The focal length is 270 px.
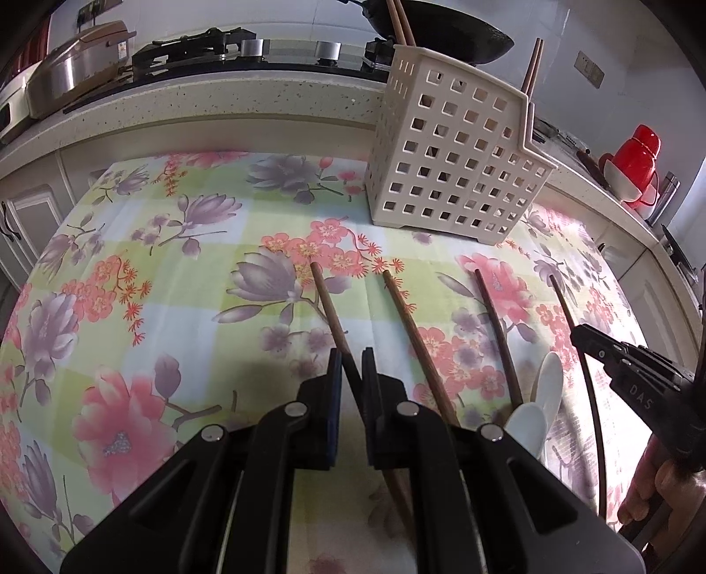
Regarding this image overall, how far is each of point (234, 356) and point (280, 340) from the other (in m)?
0.028

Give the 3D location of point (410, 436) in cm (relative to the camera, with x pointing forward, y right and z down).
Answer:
(6.8, 1.7, 4.2)

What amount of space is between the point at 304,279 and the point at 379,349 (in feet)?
0.219

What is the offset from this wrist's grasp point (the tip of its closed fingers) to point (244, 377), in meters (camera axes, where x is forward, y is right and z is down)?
(0.000, -0.057, 0.011)

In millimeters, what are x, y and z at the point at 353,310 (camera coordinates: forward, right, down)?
(170, 1, 12)

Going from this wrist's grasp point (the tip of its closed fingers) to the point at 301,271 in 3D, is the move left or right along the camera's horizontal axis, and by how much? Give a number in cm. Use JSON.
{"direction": "left", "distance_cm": 3.4}

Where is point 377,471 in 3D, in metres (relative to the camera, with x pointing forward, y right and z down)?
(0.114, 0.013, 0.090)

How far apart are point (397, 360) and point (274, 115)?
10.31 inches

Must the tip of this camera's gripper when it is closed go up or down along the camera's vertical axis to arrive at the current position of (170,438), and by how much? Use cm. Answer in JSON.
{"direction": "down", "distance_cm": 4.0}

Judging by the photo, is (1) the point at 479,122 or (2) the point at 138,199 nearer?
(1) the point at 479,122

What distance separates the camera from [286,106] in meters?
0.216

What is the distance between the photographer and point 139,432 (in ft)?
0.313

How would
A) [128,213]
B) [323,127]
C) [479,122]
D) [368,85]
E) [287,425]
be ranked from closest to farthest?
1. [287,425]
2. [479,122]
3. [128,213]
4. [368,85]
5. [323,127]

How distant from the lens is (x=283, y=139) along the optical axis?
26.4 centimetres

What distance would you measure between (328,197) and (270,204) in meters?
0.054

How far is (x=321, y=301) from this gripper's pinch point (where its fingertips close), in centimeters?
5.1

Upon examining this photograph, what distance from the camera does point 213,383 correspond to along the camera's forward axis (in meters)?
0.125

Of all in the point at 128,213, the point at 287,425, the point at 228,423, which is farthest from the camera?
the point at 128,213

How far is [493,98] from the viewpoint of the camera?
0.129m

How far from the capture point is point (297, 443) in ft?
0.218

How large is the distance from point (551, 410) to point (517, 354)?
0.172 ft

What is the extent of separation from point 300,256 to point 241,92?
183 mm

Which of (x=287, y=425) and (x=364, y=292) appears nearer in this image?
(x=287, y=425)

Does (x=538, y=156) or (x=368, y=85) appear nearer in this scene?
(x=538, y=156)

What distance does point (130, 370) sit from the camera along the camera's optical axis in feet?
0.372

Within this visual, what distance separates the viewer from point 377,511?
100mm

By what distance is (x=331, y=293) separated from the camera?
17.5 centimetres
